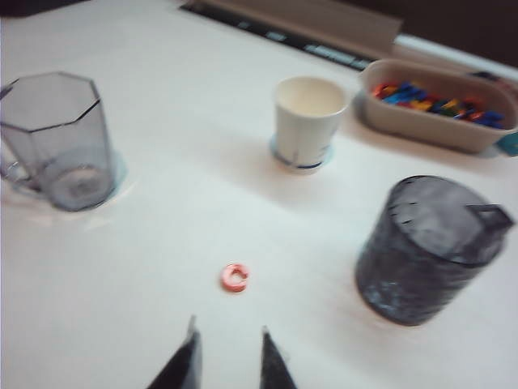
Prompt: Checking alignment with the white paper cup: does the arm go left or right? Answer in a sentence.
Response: Relative to the gripper, the white paper cup is on the right.

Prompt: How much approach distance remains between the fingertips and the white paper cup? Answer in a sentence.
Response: The along-axis distance from the fingertips to the white paper cup works out to 32.6 cm.

